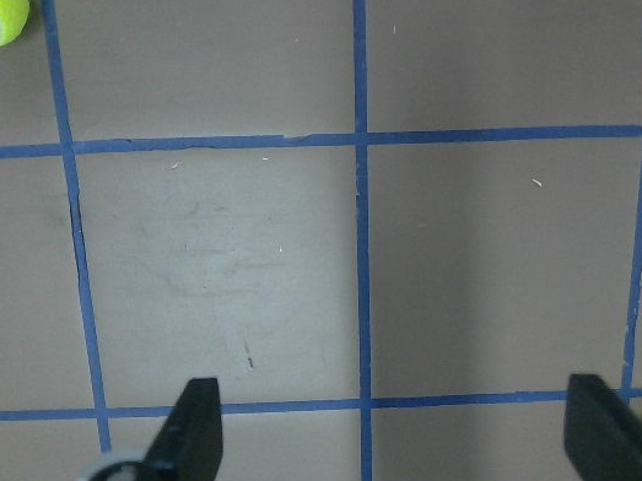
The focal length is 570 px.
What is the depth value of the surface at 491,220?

Estimated at 0.492 metres.

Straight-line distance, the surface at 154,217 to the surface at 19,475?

About 0.288 metres.

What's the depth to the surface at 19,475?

Roughly 0.557 metres from the viewpoint.

